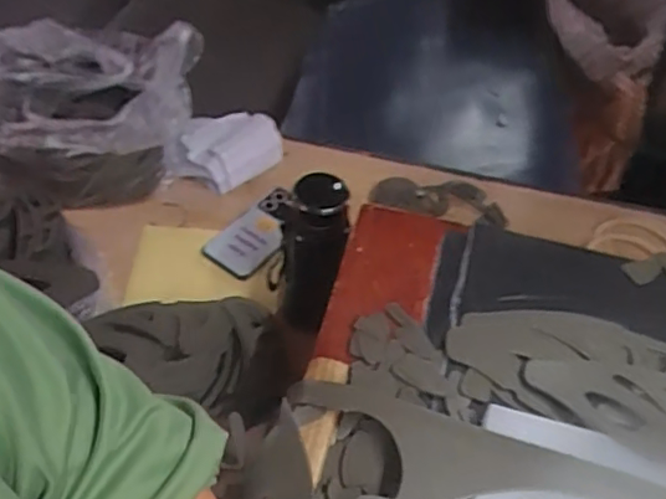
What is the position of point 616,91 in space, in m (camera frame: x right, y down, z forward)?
(0.714, -0.399, 1.802)

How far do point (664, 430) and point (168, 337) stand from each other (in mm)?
501

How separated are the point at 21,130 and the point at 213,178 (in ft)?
0.909

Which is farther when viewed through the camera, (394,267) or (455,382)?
(394,267)

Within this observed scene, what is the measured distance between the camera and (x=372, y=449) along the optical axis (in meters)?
0.527

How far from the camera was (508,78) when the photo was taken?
165.4 cm

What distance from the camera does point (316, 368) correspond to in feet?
1.812

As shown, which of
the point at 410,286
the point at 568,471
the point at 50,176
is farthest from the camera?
the point at 50,176

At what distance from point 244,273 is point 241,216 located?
10.3 centimetres

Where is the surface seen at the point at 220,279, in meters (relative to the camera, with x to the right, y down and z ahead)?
(-0.155, 0.042, 0.972)

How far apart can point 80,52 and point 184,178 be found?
0.234 metres

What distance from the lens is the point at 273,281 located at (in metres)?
0.882

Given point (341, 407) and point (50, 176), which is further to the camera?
point (50, 176)

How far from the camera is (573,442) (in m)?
0.518

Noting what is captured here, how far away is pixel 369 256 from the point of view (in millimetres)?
672

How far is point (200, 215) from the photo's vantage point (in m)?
1.031

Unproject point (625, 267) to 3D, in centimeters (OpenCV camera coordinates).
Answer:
(27.7, 1.7, 67.8)

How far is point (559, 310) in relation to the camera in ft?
2.058

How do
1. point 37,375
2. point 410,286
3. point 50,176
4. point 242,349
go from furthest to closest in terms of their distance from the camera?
point 50,176 > point 242,349 > point 410,286 > point 37,375

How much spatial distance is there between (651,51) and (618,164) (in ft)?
1.024

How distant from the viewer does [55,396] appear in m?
0.287

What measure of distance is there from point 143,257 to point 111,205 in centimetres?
12.3

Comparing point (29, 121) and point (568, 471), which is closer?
point (568, 471)
